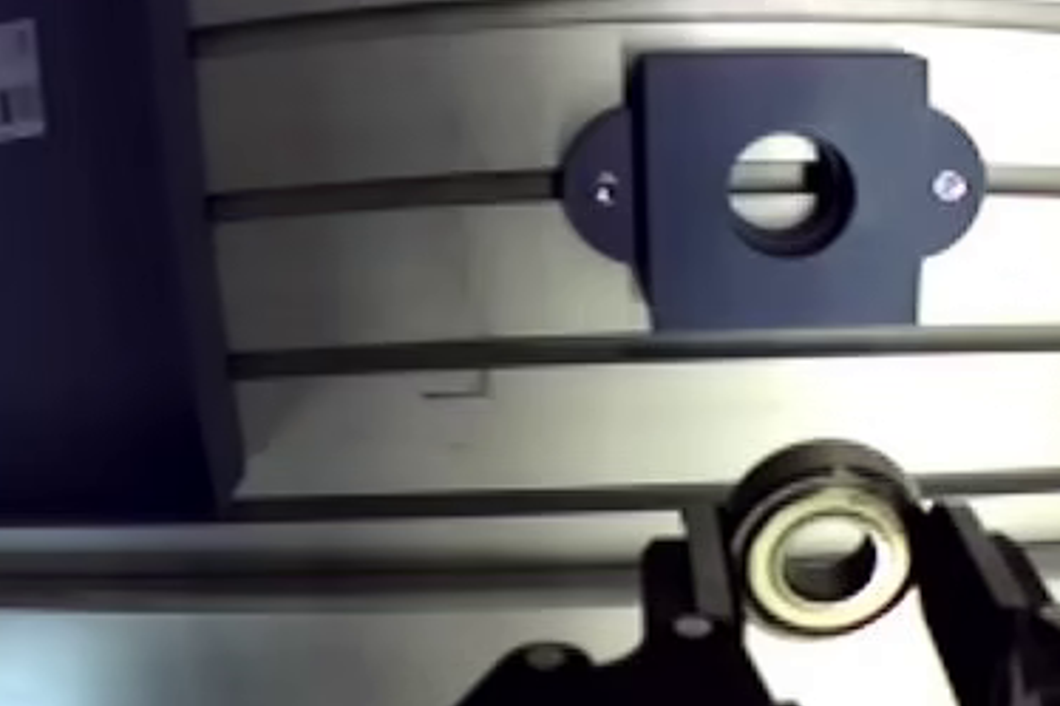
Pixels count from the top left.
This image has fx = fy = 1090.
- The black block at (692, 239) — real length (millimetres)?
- About 120 millimetres.
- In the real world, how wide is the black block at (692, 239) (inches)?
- About 2.9 inches across.
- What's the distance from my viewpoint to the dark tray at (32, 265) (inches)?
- Somewhere near 11.7 inches.
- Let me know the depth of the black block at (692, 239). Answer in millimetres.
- Close to 283 millimetres.
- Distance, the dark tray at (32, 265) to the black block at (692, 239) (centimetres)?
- Looks like 20.2 centimetres.
